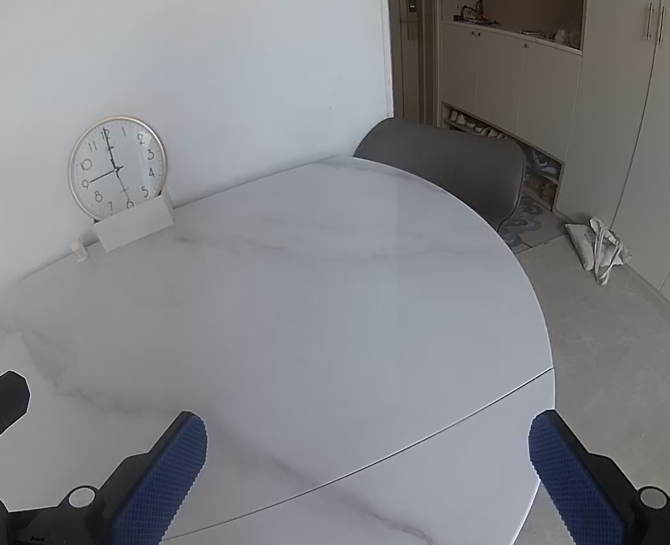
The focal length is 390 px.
**Question:** Distance from camera: which is greater, the crumpled bag near <600, 247> or the spot at pixel <467, 61>?
**Answer:** The spot at pixel <467, 61>.

**Question:** Distance from camera: which is greater, the spot at pixel <110, 175> or the spot at pixel <33, 325>?
**Answer:** The spot at pixel <110, 175>.

**Question:** Distance from camera: which is greater, the spot at pixel <386, 442> or the spot at pixel <627, 384>?
**Answer:** The spot at pixel <627, 384>.

**Question:** Distance from camera: which is greater, the spot at pixel <606, 93> or the spot at pixel <283, 110>?
**Answer:** The spot at pixel <606, 93>.

